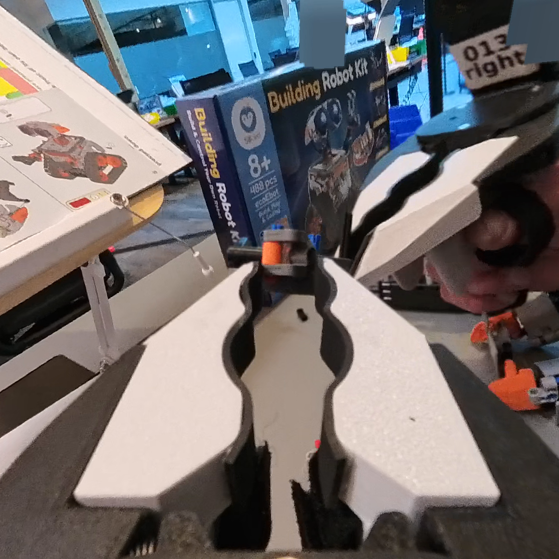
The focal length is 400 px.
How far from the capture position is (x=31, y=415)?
39.9 centimetres

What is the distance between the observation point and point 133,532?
0.06 metres

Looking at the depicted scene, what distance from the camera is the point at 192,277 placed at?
0.60m

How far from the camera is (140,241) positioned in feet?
11.10

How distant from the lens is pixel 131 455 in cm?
6.8

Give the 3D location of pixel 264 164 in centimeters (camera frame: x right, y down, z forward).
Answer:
(-1.5, -11.4, 41.7)

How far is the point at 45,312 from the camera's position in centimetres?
135.5

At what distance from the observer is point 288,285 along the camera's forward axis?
14.8 cm

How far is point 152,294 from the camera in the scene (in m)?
0.58

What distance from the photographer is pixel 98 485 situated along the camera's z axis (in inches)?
2.48

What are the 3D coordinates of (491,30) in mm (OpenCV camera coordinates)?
(107, -125, 210)

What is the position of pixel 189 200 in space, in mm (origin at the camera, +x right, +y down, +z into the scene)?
(-909, -777, 4142)

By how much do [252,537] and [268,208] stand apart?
30.6 cm
